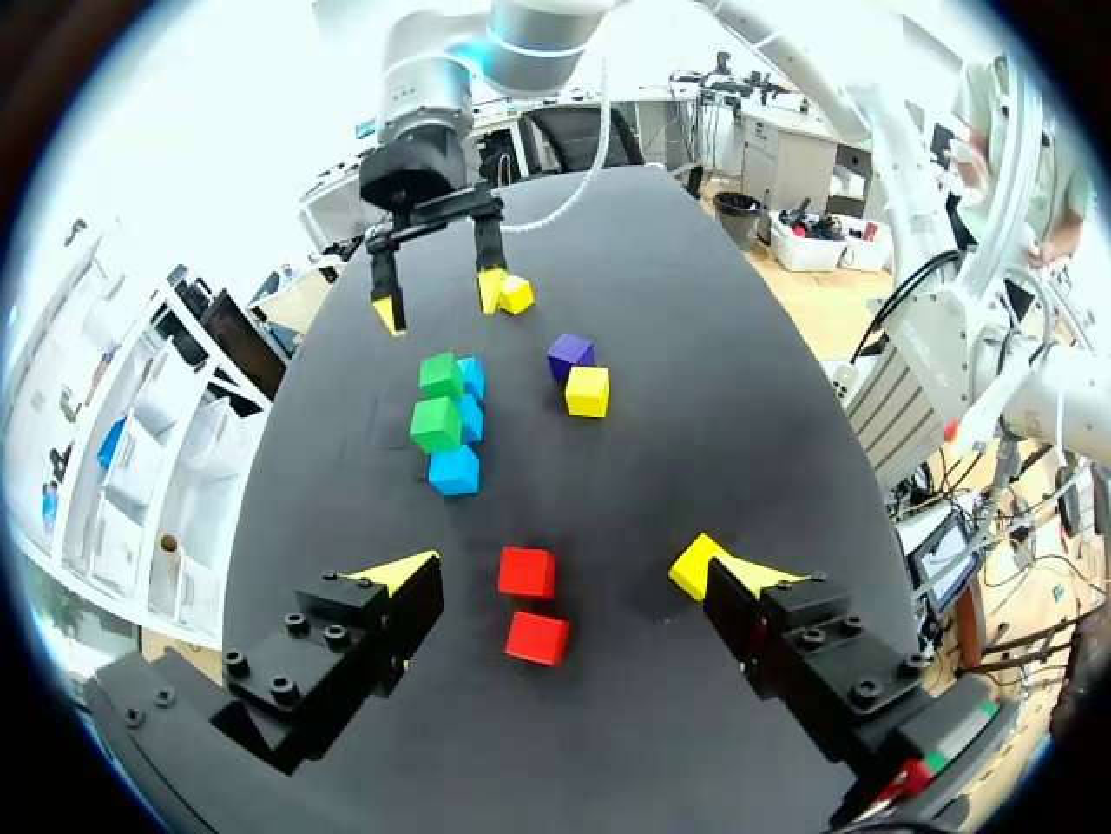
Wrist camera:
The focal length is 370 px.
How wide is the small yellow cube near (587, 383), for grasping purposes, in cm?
Approximately 3.4 cm
